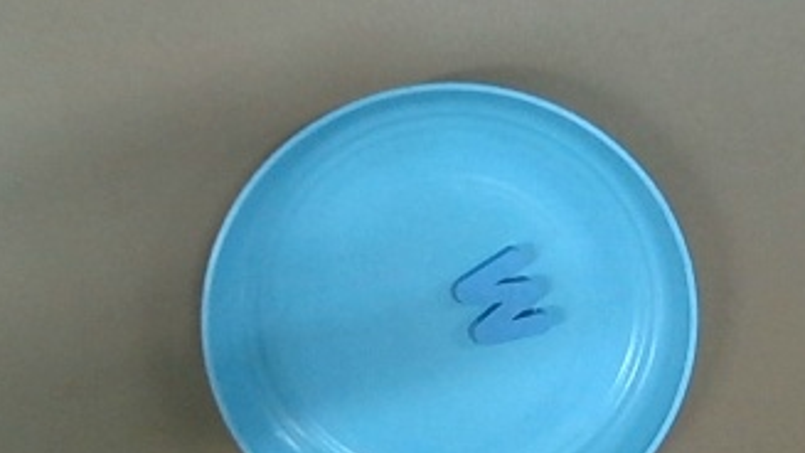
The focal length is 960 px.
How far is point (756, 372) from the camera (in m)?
0.414
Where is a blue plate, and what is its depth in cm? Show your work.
Position in the image: (451, 304)
Edges: (203, 320), (695, 320)
Size in pixels = 695 − 203 = 492 px
Actual size ≈ 19.6 cm
Distance from the camera = focal length × actual size ÷ size in pixels = 960 × 19.6 ÷ 492 = 38.2 cm
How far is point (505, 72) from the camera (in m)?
0.391
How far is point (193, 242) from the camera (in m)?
0.394
